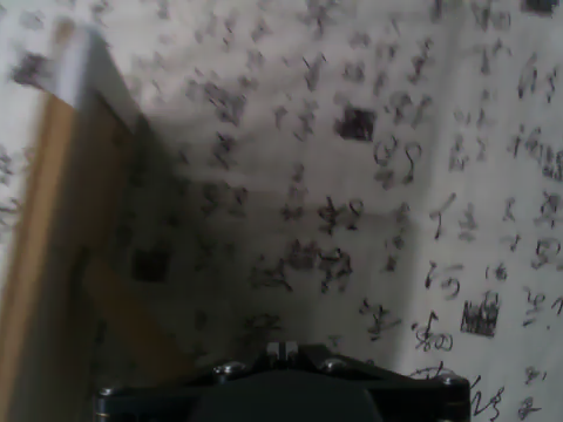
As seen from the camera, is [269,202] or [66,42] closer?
[66,42]

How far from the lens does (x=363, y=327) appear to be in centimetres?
49.1

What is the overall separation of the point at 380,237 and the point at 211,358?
192 mm

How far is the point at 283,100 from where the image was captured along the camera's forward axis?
1.611ft

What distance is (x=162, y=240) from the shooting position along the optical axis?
49.4cm

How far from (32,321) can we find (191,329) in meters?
0.25

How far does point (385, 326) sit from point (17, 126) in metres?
0.39

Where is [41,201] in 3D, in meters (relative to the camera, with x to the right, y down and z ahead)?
(-0.109, -0.005, 0.244)

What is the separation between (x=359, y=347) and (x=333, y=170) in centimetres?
16.5

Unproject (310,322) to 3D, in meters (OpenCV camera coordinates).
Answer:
(0.027, 0.104, 0.492)

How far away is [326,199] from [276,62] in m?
0.14

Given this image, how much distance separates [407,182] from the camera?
48.9cm

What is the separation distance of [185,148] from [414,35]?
23.6 cm

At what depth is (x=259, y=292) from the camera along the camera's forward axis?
0.49 m

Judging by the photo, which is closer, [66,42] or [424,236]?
[66,42]

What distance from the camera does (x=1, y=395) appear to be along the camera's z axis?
246 millimetres

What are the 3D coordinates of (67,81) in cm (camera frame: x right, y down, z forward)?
(-9.8, -5.9, 24.5)

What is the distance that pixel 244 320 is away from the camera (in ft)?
1.62

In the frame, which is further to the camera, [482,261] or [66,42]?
[482,261]

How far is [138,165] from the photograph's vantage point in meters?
0.49

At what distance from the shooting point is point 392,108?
48.9 cm
